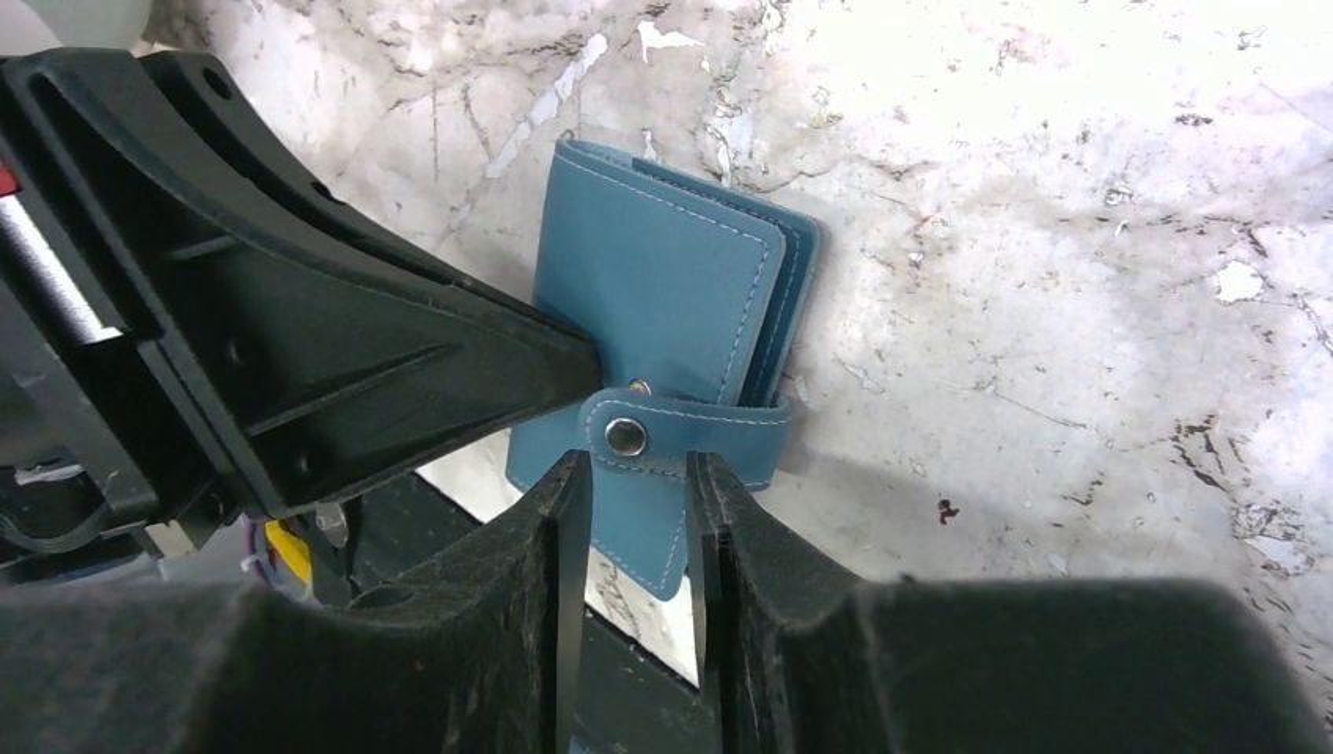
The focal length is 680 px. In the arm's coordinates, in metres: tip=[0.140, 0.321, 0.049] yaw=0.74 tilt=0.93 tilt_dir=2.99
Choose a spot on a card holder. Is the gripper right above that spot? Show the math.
Card holder: pixel (673, 258)
Spot straight below the gripper: (661, 457)
Error right in the image ≈ -0.004 m
Error up in the image ≈ 0.044 m
Image right, in the arm's axes = (cos(yaw), sin(yaw)) = (cos(0.74), sin(0.74)) = (0.738, 0.674)
Image up, in the arm's axes = (-sin(yaw), cos(yaw)) = (-0.674, 0.738)
Move = error right × image right + error up × image up = -0.004 × (0.738, 0.674) + 0.044 × (-0.674, 0.738) = (-0.033, 0.030) m
Goal = tip + move = (0.140, 0.321) + (-0.033, 0.030) = (0.107, 0.351) m
Distance to move = √((-0.033)² + 0.030²) = 0.045 m
Lined up (within 0.02 m)? 0.045 ≥ 0.02, so no
